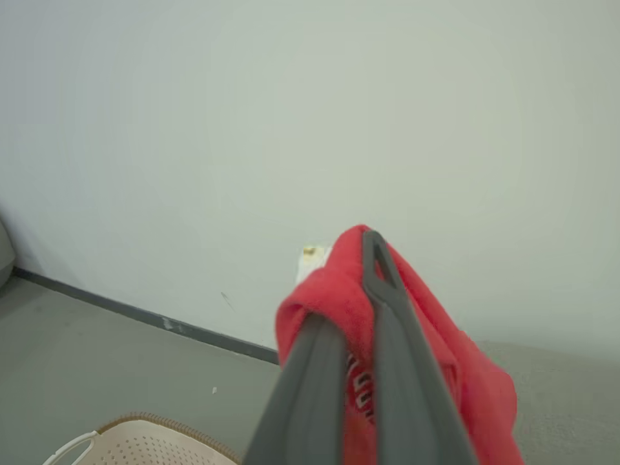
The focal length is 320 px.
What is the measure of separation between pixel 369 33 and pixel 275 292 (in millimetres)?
521

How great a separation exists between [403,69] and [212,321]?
72.7cm

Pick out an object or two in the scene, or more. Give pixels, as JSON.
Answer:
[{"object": "red cloth", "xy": [452, 380]}]

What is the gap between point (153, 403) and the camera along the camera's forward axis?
72.6 cm

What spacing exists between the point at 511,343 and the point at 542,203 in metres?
0.253

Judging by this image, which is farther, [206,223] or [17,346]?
[17,346]

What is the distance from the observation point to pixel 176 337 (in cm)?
90.0

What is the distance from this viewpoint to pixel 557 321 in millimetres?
448

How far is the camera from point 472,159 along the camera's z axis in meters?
0.418

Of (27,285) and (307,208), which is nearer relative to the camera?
(307,208)

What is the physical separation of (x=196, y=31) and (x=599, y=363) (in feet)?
2.663

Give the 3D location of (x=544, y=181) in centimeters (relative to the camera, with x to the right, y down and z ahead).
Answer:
(30.5, -6.7, 38.2)

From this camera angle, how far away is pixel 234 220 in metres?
0.674

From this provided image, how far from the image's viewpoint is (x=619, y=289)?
38.6cm

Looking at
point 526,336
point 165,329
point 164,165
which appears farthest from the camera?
point 165,329

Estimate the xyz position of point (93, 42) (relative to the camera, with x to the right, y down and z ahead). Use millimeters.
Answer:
(-379, -333, 583)

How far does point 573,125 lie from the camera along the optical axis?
34.2 cm

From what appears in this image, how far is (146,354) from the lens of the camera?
0.847 meters
